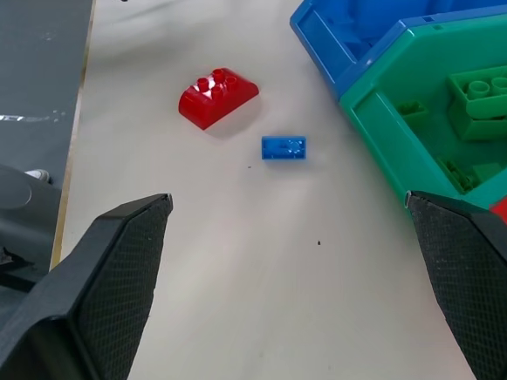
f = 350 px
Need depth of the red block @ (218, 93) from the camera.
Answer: 26.1 centimetres
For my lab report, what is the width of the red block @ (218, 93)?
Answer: 3.3 centimetres
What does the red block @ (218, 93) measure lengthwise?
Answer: 5.5 centimetres
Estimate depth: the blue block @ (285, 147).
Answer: 24.0 centimetres
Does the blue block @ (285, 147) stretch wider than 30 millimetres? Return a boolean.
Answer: False
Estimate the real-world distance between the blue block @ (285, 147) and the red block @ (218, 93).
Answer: 6.9 centimetres
